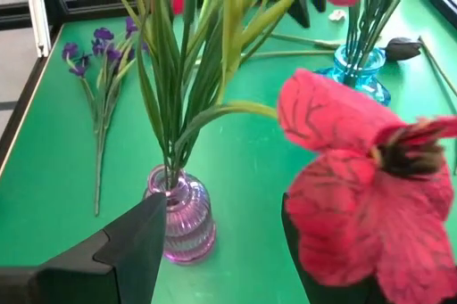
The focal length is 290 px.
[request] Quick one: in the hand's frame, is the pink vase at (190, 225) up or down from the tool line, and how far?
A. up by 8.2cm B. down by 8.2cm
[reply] B
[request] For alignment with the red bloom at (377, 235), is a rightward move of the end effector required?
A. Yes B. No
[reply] A
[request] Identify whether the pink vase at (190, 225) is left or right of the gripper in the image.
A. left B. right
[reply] A
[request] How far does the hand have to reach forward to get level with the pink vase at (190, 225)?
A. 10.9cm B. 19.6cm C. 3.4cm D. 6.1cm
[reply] A
